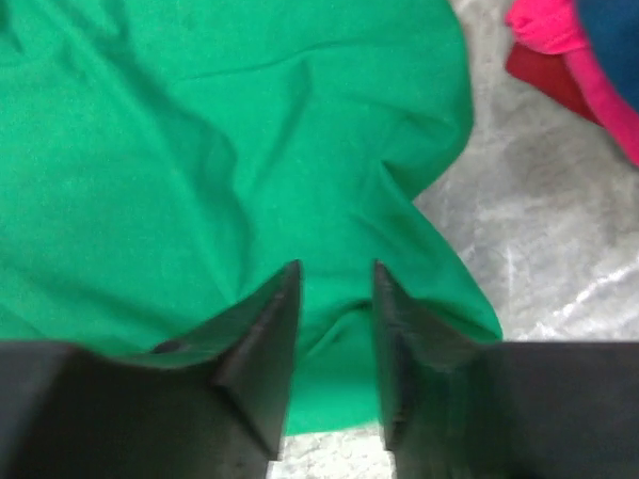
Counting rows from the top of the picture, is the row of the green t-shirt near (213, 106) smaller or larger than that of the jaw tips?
Smaller

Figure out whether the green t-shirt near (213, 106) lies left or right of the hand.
Left

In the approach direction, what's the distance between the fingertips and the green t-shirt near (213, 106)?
Roughly 10.3 centimeters

